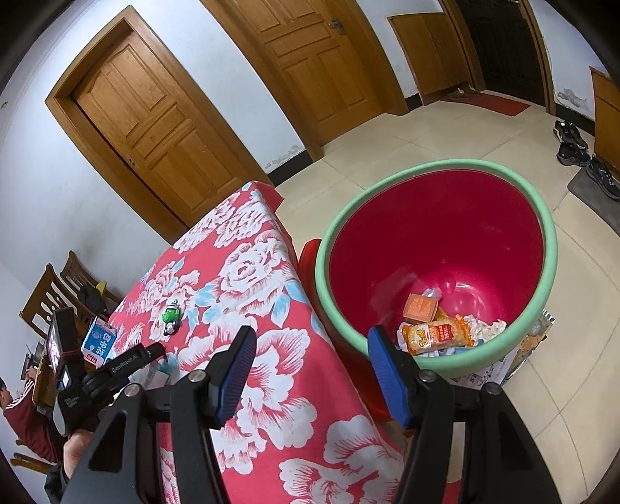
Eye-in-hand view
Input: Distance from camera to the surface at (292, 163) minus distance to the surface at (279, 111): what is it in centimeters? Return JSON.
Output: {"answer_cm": 28.2}
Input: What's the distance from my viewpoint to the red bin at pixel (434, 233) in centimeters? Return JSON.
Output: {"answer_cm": 32.6}
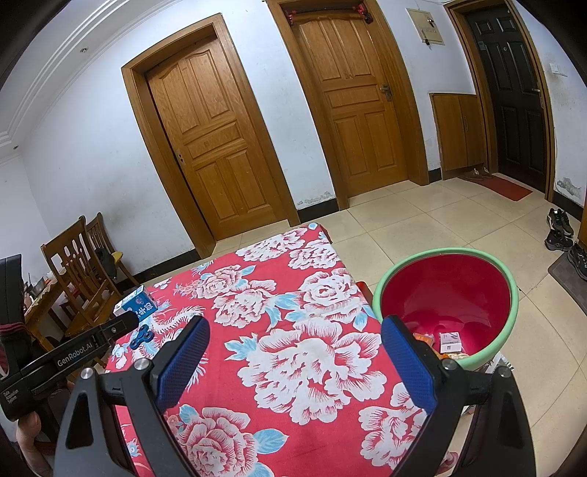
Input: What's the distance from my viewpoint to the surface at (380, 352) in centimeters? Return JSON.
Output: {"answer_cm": 23.1}
